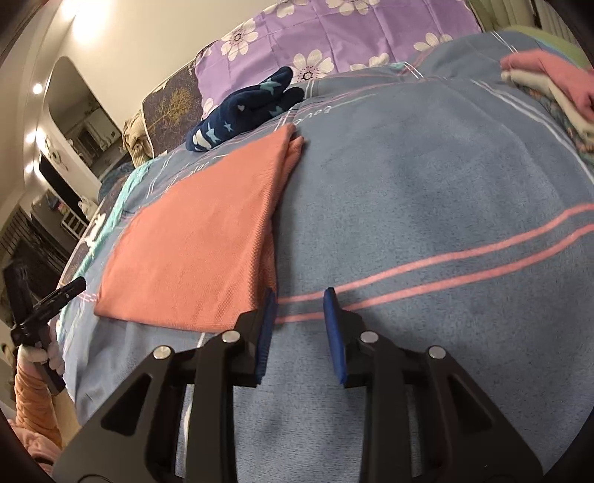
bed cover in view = yep
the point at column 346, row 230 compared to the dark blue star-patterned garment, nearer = point at column 346, row 230
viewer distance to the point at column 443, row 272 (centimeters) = 9.8
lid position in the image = not found
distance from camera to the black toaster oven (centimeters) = no black toaster oven visible
